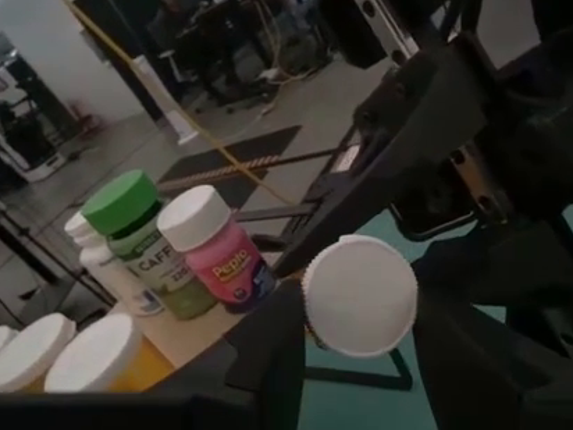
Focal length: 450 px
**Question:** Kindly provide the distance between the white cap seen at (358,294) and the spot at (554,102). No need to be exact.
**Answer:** about 10 cm

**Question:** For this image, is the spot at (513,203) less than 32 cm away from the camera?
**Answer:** yes

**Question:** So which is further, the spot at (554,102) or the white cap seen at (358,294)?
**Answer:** the spot at (554,102)

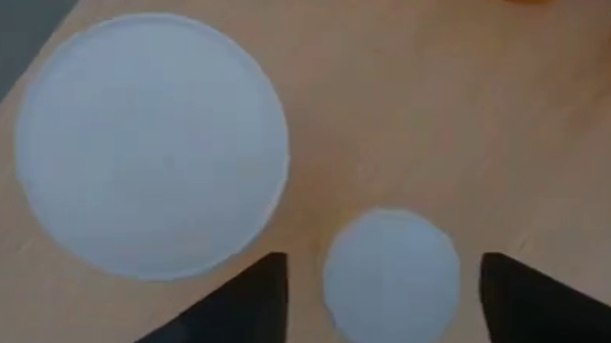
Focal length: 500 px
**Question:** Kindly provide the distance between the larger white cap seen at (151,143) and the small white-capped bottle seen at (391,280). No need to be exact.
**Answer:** about 5 cm

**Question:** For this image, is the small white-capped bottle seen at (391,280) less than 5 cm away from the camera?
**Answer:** no

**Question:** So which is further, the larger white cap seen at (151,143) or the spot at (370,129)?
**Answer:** the spot at (370,129)

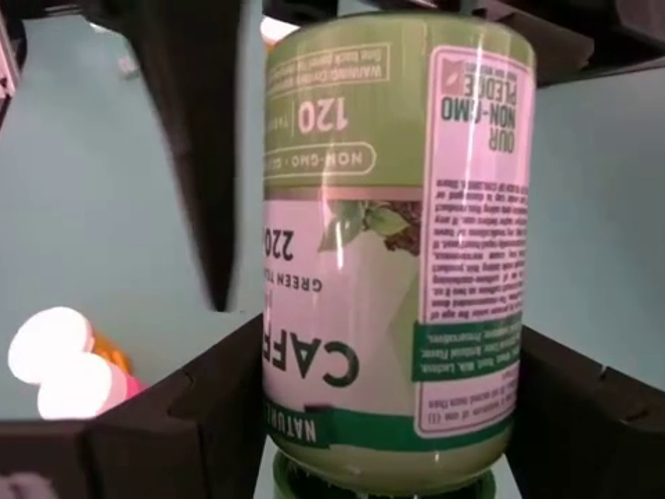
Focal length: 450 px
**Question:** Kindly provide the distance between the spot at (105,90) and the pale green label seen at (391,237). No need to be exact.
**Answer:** about 49 cm

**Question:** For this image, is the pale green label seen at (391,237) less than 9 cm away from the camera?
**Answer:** yes

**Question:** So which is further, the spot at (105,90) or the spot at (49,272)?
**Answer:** the spot at (105,90)

